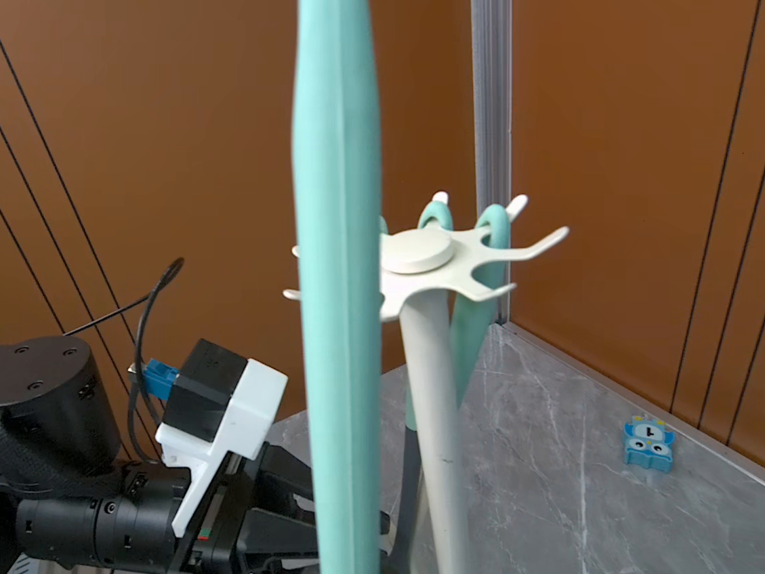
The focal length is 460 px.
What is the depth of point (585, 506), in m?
0.522
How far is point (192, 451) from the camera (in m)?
0.203
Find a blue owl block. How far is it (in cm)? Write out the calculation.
Location: (648, 437)
Edges: (645, 467), (651, 417)
Size in pixels = sqrt((651 - 645)^2 + (467 - 417)^2) = 50 px
Real size: about 6.5 cm
Depth = focal length * real size / size in pixels = 460 * 6.5 / 50 = 59.8 cm
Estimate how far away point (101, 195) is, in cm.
56.4
